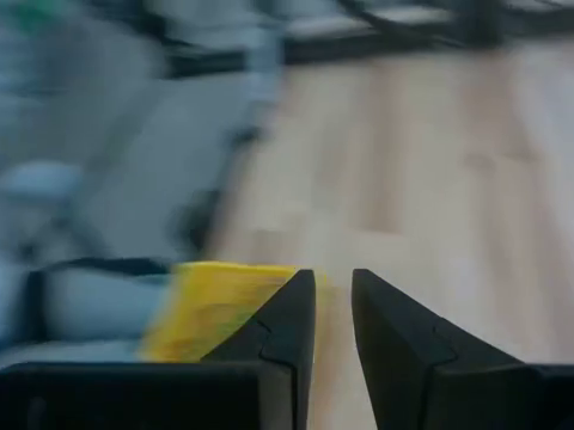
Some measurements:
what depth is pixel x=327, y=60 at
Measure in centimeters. about 70.8 cm
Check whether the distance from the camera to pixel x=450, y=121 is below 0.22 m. no
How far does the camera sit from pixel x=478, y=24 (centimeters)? about 63.3 cm
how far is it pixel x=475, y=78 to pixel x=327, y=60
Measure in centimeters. about 25.9 cm
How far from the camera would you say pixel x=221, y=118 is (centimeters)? about 65.9 cm
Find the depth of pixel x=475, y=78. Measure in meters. about 0.580 m
